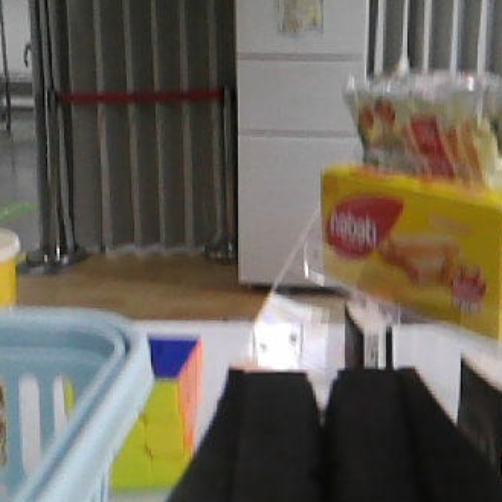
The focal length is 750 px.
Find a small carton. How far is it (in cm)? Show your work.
Pixel: (440, 247)
Opposite edges: (418, 311), (440, 180)
Apparent span = sqrt((440 - 418)^2 + (311 - 180)^2) = 133 px
True span ≈ 9.7 cm
Distance from the camera = focal length * true span / apparent span = 750 * 9.7 / 133 = 54.7 cm
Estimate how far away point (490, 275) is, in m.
0.49
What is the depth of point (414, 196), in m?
0.54
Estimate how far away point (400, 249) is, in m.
0.56
